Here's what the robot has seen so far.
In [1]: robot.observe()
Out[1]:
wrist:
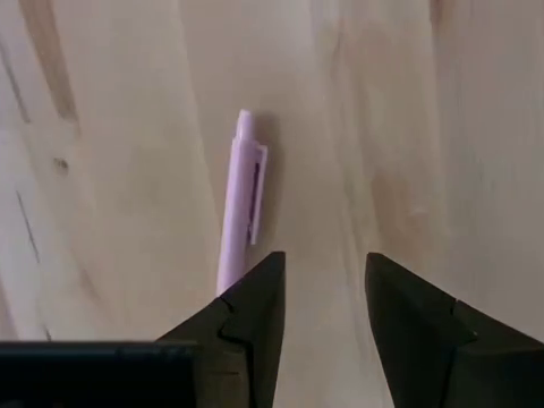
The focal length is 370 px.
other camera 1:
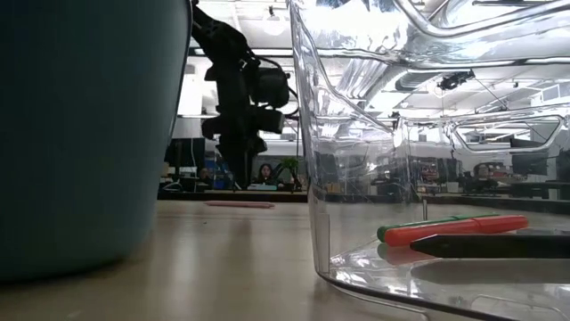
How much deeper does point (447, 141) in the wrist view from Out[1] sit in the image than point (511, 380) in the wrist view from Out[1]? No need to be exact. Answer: 9 centimeters
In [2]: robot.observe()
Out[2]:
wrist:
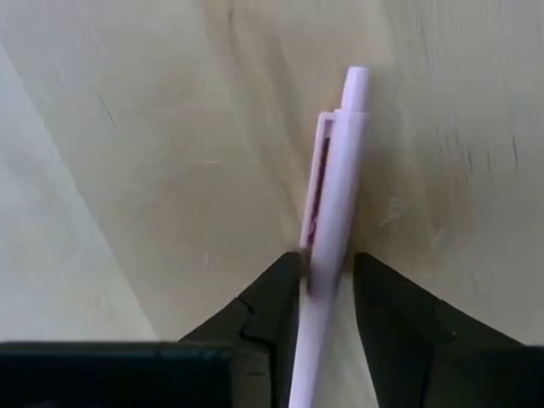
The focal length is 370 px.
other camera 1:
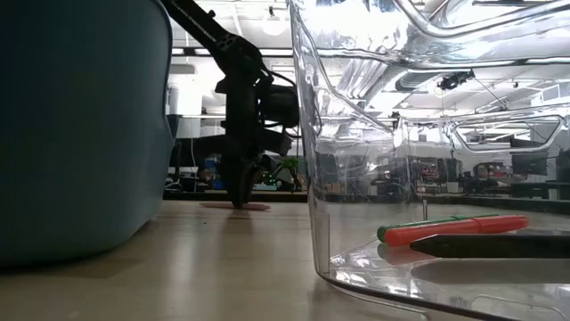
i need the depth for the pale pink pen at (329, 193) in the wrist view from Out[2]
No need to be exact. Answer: 10 centimeters
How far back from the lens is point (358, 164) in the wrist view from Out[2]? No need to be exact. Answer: 9 centimeters
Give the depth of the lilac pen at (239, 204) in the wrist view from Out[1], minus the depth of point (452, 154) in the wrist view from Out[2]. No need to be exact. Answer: 4 centimeters
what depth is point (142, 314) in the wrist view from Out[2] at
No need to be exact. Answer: 11 centimeters
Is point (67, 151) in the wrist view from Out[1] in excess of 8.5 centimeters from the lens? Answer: Yes
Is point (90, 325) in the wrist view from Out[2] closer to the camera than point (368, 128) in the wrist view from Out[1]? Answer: Yes
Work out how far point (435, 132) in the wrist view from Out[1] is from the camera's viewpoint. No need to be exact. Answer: 14 centimeters
